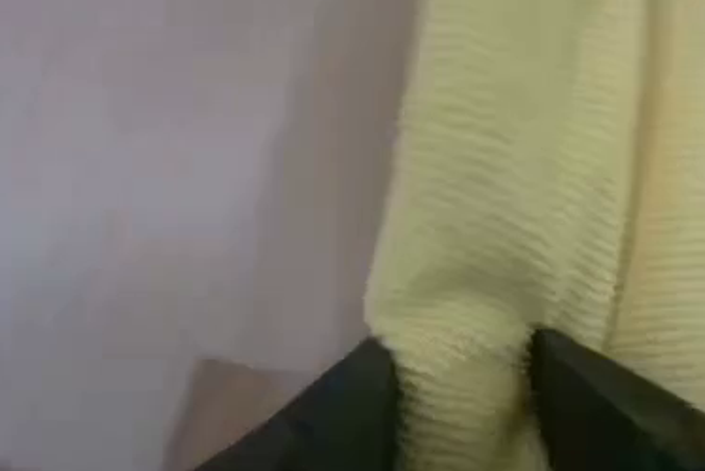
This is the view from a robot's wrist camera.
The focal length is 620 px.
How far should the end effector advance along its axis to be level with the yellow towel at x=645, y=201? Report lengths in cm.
1.7 cm
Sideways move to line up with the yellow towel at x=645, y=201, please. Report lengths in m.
Right 0.035 m
